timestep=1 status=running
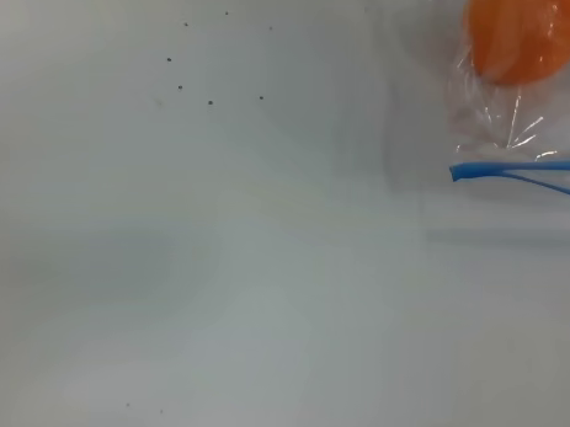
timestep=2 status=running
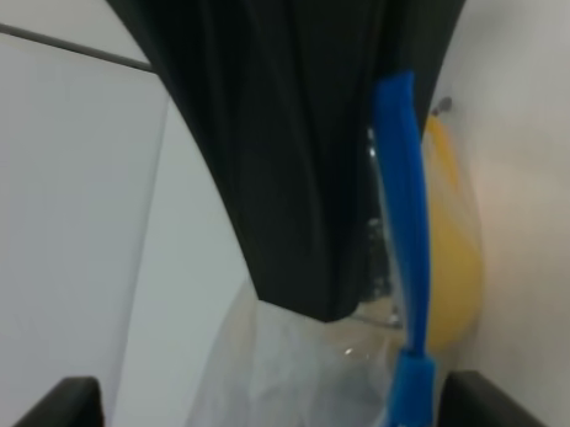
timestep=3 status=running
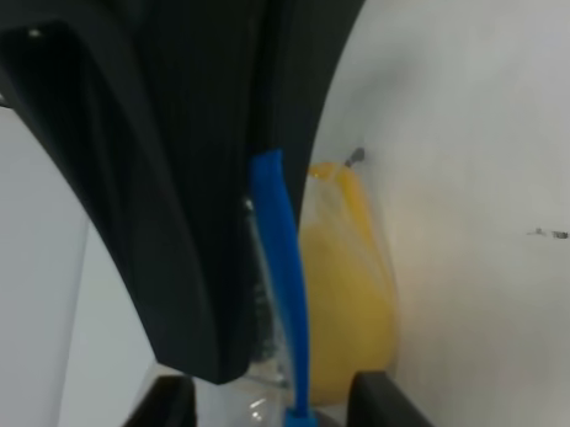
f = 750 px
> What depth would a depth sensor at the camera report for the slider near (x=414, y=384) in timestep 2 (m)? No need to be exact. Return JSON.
{"answer_m": 0.12}
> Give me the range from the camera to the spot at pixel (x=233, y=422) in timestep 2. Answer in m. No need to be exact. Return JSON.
{"answer_m": 0.42}
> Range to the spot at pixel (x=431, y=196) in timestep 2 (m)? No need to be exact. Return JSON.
{"answer_m": 0.24}
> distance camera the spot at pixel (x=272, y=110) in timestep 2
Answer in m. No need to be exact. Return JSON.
{"answer_m": 0.11}
